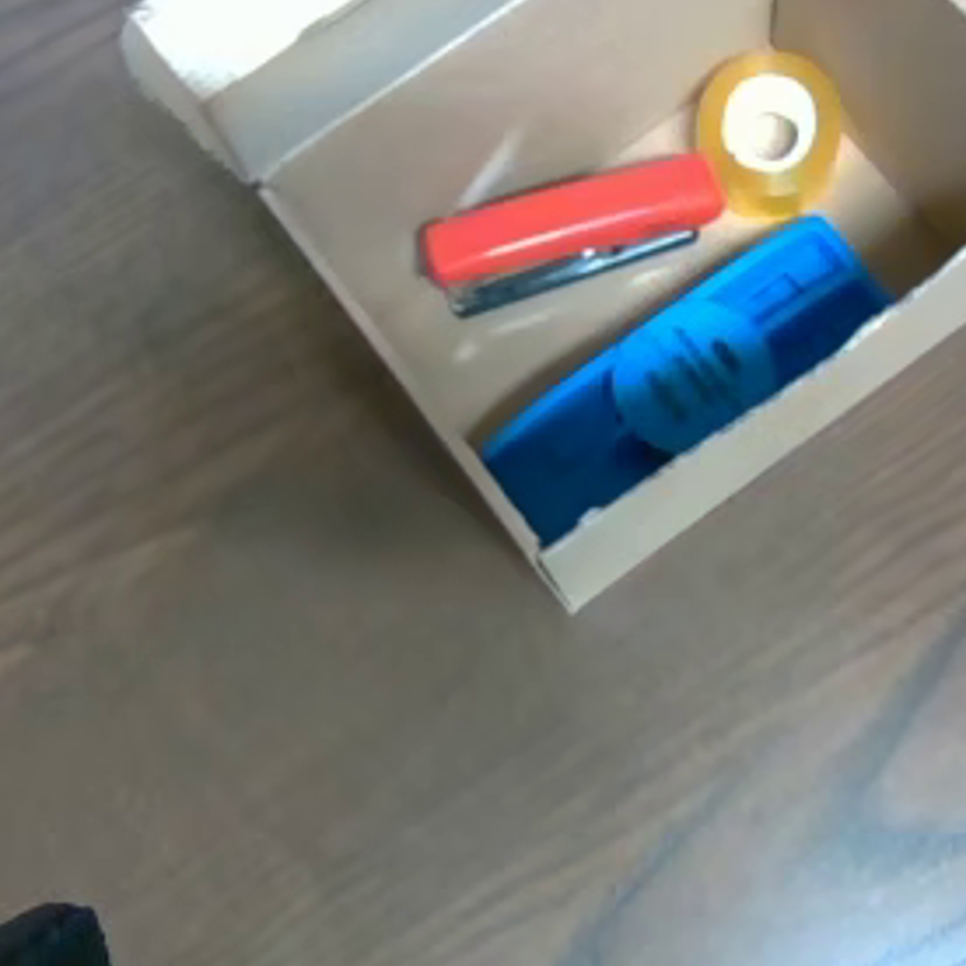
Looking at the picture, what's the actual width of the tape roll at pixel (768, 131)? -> 2.0 in
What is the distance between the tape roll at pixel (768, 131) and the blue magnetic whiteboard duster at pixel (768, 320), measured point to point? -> 3.1 in
